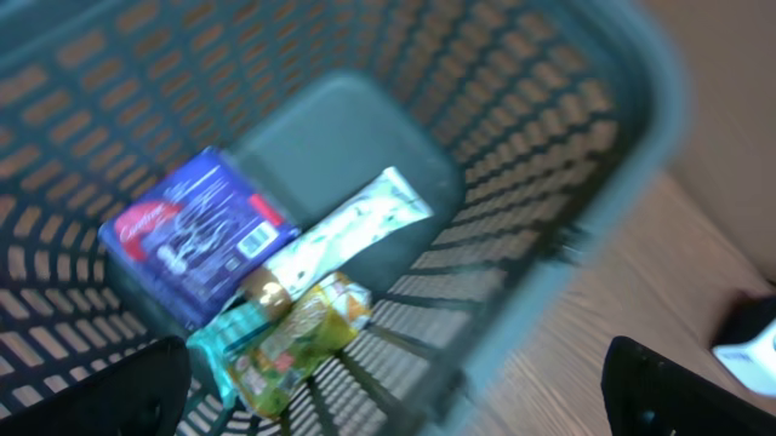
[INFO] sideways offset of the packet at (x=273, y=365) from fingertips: left 0.099m
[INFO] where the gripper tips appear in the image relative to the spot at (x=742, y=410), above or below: above
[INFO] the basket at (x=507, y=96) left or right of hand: right
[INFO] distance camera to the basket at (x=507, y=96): 0.361m
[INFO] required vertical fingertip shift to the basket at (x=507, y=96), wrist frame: up 0.015m
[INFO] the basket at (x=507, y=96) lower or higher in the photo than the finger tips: higher
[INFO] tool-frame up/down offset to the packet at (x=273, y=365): down 0.187m
